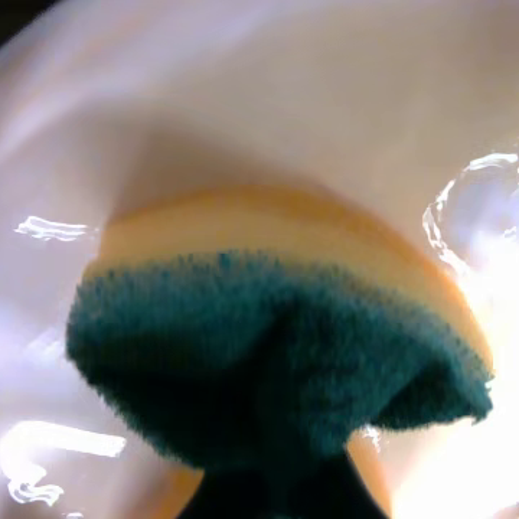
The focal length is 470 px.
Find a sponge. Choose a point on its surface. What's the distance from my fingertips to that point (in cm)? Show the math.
Where the fingertips would meet: at (283, 426), depth ≈ 9.5 cm
Sponge: at (274, 330), depth ≈ 7.7 cm
Forward = object depth - fingertip depth = 7.7 - 9.5 = -1.8 cm
Right of the fingertips ≈ -0.1 cm
Down from the fingertips ≈ -2.2 cm
Straight-line distance = √(forward² + right² + down²) = √((-1.8)² + (-0.1)² + (-2.2)²) = 2.8 cm
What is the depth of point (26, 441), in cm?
9.3
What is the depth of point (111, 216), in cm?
7.7
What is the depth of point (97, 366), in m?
0.080
